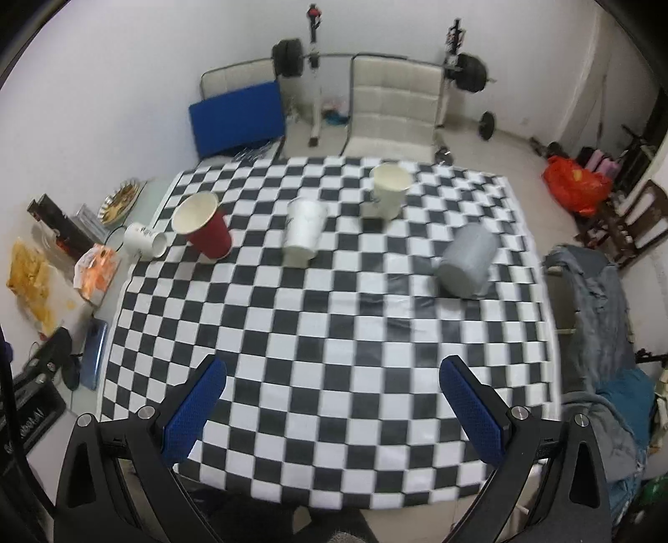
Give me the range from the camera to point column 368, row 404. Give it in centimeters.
Around 34.0 centimeters
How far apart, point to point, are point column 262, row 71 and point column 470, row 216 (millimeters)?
Around 1136 millimeters
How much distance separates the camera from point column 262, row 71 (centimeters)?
Around 88.0 centimeters
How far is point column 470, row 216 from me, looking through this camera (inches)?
Around 19.0 inches
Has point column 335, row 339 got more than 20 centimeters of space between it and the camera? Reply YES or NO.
YES
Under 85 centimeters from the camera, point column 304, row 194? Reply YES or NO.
YES
